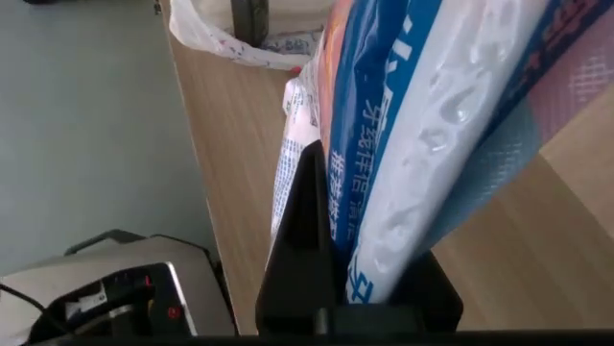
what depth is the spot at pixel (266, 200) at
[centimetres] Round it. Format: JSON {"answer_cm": 40}
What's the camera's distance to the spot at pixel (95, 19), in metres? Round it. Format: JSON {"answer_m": 1.64}
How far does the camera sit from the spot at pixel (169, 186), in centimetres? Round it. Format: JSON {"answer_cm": 119}
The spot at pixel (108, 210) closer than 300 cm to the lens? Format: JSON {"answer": true}
